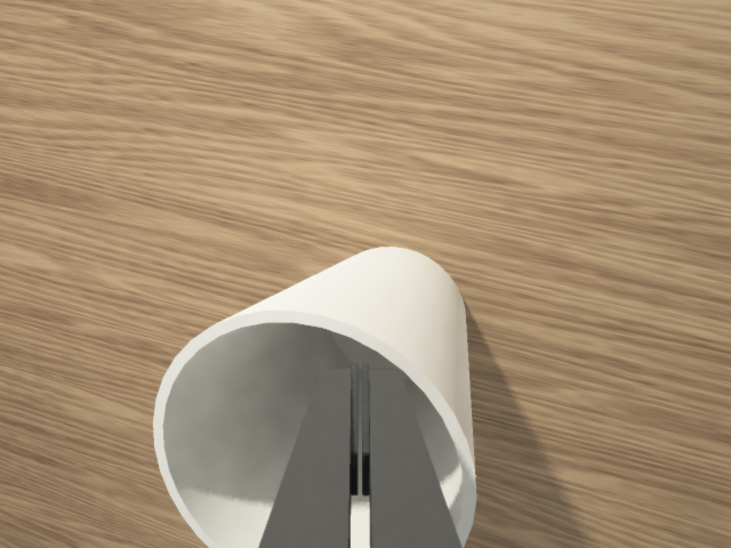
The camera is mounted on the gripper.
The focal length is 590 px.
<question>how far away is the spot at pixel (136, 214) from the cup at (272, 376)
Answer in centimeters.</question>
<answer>11.0 centimeters</answer>
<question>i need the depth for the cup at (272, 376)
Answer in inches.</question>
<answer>8.3 inches</answer>
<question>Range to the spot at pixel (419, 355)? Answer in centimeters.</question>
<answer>13.9 centimeters</answer>
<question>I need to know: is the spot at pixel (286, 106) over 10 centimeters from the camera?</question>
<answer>yes</answer>
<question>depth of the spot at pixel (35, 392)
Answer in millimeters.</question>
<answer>314 millimeters</answer>
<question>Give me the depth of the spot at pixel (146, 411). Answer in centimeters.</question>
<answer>29.8 centimeters</answer>
